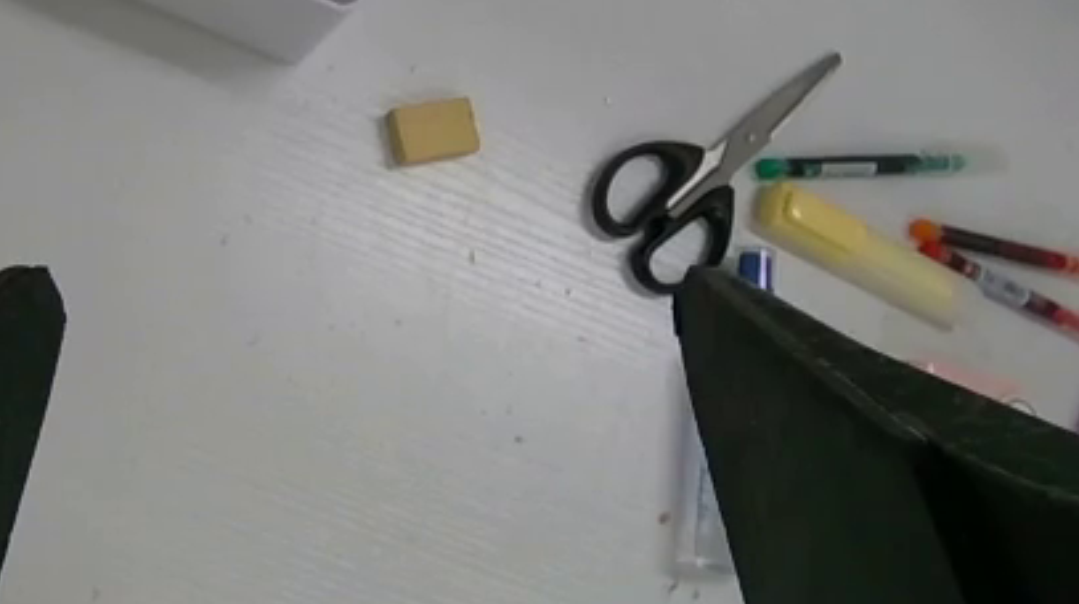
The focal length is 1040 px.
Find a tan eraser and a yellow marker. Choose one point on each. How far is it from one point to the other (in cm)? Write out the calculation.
Tan eraser: at (428, 133), depth ~ 40.7 cm
Yellow marker: at (799, 221), depth ~ 44.8 cm
Difference in the image plane ~ 16.5 cm
Depth difference = 44.8 - 40.7 = 4.1 cm
Distance = sqrt(difference in the image plane**2 + depth difference**2) = sqrt(16.5**2 + 4.1**2) = 17.0 cm
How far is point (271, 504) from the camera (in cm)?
37.3
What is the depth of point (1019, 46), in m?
0.528
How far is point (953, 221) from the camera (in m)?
0.493
